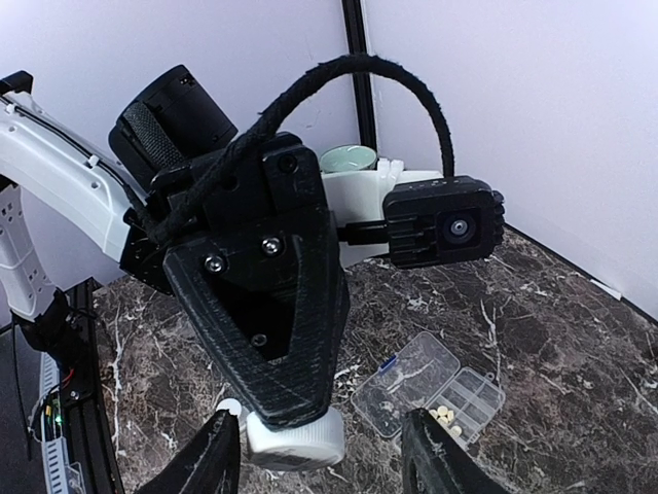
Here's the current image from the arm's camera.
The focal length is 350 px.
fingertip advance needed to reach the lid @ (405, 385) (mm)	217
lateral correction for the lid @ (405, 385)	right
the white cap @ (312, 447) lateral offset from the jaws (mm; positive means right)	-2
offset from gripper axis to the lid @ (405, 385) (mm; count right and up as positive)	[100, -225]
